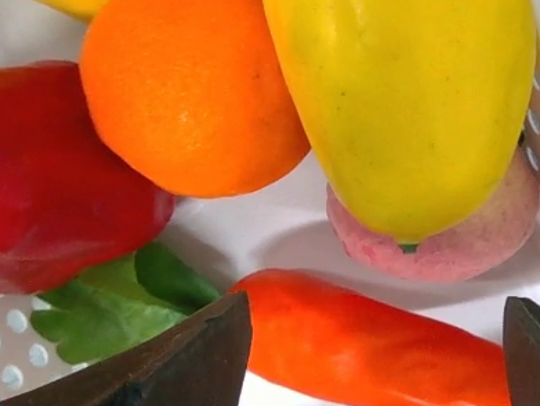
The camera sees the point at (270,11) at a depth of 5.9 inches.
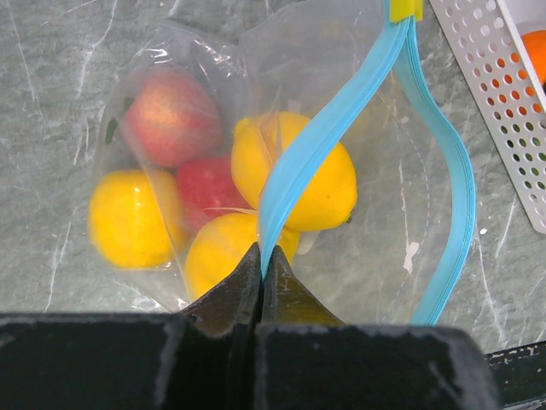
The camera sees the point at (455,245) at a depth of 7.8 inches.
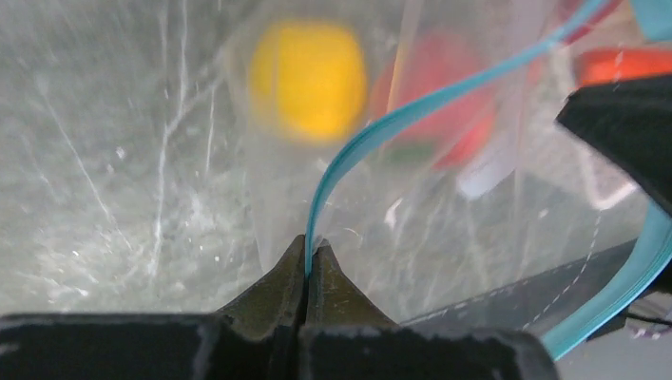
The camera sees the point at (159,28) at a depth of 10.1 inches.
